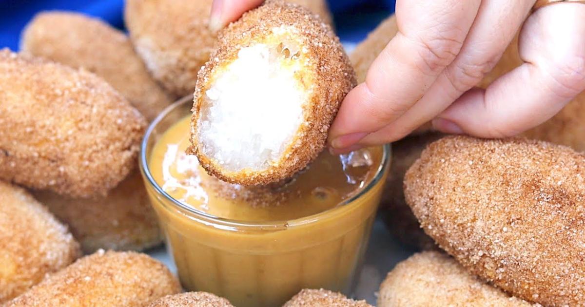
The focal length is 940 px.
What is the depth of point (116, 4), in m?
0.457
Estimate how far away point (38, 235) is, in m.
0.296
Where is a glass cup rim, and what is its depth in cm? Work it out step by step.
Pixel: (244, 223)
Opposite edges: (141, 170), (367, 192)
Size in the image = sqrt((367 - 141)^2 + (192 - 170)^2) = 227 px
Actual size ≈ 6.9 cm
Depth = focal length * actual size / size in the image = 940 * 6.9 / 227 = 28.6 cm
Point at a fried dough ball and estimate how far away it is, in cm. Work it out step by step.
Pixel: (96, 56)
Opposite edges: (33, 18), (172, 100)
Size in the image = sqrt((172 - 33)^2 + (100 - 18)^2) = 161 px
Actual size ≈ 6.1 cm
Depth = focal length * actual size / size in the image = 940 * 6.1 / 161 = 35.6 cm
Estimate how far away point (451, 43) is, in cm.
24.7
